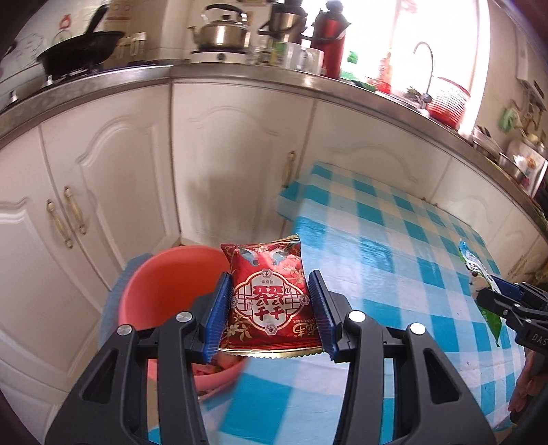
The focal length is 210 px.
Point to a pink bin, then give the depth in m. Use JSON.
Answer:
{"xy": [164, 291], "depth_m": 0.337}

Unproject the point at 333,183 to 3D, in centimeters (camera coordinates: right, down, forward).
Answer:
(13.4, -8.7, 43.1)

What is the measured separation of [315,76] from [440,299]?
0.491 meters

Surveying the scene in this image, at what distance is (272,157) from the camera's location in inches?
21.70

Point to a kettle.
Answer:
(222, 34)

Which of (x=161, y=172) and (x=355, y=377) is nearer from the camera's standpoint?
(x=355, y=377)

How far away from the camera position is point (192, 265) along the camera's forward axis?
0.342 m

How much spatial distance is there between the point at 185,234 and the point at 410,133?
0.888m

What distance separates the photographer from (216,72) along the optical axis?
419 millimetres

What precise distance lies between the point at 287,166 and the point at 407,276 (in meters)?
0.409

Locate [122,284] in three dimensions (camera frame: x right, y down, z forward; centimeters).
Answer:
(-24.1, 9.9, 27.0)

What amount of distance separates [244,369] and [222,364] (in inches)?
9.85

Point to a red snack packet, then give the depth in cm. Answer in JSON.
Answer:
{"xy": [270, 294], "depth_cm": 10.6}

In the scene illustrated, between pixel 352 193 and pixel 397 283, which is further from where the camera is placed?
pixel 352 193

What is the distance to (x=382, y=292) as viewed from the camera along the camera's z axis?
0.729 feet

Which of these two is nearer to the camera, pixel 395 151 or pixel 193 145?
pixel 395 151

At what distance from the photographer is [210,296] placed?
9.6 centimetres

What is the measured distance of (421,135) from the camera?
1.302 ft

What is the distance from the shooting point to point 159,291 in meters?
0.320

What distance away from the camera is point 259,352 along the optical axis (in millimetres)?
88
